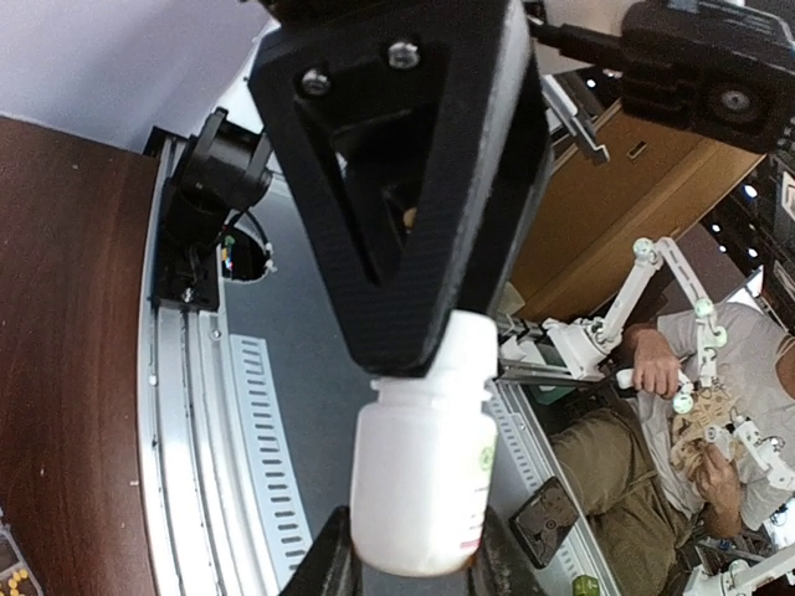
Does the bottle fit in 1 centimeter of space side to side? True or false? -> False
